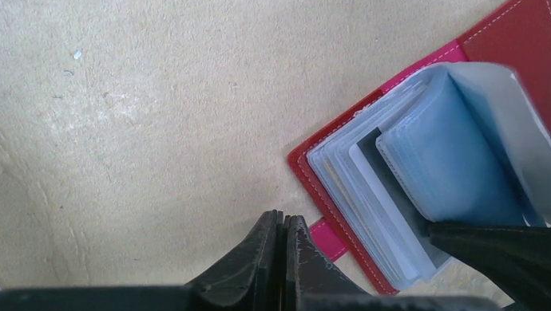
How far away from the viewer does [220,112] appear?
160 millimetres

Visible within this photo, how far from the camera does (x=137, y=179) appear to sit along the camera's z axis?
160mm

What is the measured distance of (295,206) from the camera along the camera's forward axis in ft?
0.572

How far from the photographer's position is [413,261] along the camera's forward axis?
6.65 inches

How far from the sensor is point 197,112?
0.158m

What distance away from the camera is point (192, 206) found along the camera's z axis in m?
0.167

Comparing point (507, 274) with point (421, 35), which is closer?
point (507, 274)

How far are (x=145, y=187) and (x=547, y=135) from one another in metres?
0.162

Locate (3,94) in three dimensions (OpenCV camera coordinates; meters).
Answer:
(-0.108, -0.024, 0.146)

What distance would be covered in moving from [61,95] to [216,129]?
6.3cm

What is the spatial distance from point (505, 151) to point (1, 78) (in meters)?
0.202

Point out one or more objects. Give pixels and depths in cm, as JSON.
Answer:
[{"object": "light blue card", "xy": [454, 170], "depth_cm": 14.1}, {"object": "card holder", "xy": [527, 59], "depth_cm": 17.6}]

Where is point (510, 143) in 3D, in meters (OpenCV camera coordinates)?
(0.087, -0.005, 0.121)

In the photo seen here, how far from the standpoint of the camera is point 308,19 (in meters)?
0.157

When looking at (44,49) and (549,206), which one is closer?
(549,206)

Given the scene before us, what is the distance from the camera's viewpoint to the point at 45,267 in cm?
16.2

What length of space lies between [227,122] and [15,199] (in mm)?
96

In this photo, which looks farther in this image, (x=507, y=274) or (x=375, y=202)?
(x=375, y=202)
